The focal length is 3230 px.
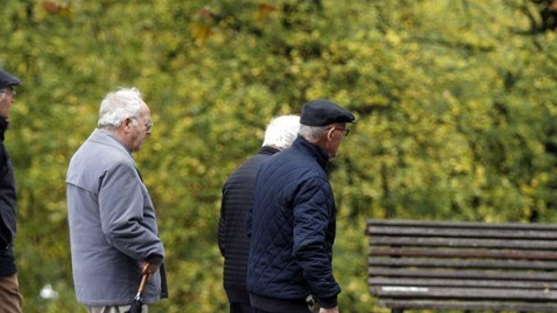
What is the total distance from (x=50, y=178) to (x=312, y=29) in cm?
512

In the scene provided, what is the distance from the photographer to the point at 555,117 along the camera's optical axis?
44.5 meters

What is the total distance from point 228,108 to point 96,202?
98.4 ft

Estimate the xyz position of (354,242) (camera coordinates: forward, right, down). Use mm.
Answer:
(45328, 1068, 1211)

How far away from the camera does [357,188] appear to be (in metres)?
45.0

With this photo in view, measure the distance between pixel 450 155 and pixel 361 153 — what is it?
4.30 feet

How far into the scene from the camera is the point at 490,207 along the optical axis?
45.2 m

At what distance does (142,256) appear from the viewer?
49.8 feet

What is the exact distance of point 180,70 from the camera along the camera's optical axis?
51043 millimetres

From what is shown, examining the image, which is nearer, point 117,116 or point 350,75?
point 117,116

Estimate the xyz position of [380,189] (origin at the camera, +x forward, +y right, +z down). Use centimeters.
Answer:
(4544, 144, 47)

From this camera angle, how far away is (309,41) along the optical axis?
47014mm

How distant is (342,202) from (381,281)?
18.4 metres

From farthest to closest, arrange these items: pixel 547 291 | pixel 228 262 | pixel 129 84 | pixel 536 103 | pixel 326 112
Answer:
pixel 129 84
pixel 536 103
pixel 547 291
pixel 228 262
pixel 326 112

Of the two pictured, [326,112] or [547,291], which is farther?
[547,291]

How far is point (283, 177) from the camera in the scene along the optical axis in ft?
45.0

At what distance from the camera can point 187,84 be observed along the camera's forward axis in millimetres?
48598

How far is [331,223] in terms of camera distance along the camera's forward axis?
1376 centimetres

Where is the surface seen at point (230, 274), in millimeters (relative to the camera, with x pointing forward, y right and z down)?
(16231, -240, 594)

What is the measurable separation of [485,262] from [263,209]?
13916 mm

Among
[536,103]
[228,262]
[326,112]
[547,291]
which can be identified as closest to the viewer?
[326,112]

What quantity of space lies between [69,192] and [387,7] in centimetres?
3225

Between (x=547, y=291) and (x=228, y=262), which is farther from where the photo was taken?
(x=547, y=291)
